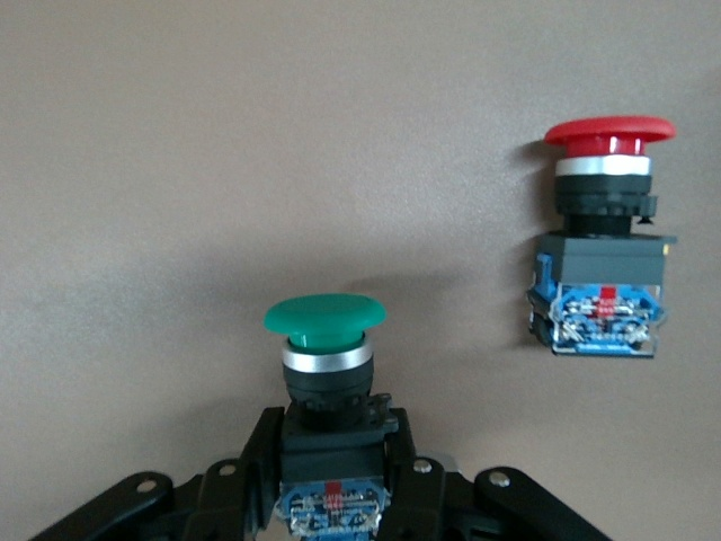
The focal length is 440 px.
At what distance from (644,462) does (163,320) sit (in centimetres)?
20.2

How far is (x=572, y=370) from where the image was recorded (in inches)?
6.69

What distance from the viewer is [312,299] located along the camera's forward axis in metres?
0.15

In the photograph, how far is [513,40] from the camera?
6.28 inches

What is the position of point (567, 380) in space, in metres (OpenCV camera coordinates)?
(0.080, 0.042, 0.170)

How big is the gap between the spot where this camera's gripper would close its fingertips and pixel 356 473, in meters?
0.03

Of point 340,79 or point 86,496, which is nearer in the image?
point 340,79

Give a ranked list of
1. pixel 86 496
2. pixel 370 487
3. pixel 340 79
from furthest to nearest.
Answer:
pixel 86 496, pixel 340 79, pixel 370 487

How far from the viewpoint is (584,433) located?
0.564 ft

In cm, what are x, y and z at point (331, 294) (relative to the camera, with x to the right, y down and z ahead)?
(-1.1, 0.8, 15.2)

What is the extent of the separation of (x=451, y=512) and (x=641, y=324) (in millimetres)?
87

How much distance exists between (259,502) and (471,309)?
0.10 m

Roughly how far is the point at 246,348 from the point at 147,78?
0.371 ft

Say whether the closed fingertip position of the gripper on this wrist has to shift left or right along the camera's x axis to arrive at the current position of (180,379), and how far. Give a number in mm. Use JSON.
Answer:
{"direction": "left", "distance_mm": 65}

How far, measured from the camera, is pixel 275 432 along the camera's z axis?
0.14 m

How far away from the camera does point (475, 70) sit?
16.1 centimetres

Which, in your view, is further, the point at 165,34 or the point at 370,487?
the point at 165,34

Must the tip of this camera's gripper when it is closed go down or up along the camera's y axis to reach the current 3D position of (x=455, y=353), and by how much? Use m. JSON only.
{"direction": "up", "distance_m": 0.028}

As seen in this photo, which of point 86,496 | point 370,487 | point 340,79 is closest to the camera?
point 370,487

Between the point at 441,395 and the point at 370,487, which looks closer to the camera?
the point at 370,487

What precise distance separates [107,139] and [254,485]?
143 millimetres

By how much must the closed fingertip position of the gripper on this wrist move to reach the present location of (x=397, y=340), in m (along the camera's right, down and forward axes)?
(0.024, -0.033, 0.009)

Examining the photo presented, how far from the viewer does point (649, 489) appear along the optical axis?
17.3cm

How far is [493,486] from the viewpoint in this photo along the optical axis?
0.10 metres

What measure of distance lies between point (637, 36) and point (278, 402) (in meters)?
0.19

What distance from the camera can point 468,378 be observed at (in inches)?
6.79

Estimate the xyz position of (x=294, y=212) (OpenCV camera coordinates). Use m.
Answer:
(-0.027, -0.023, 0.170)
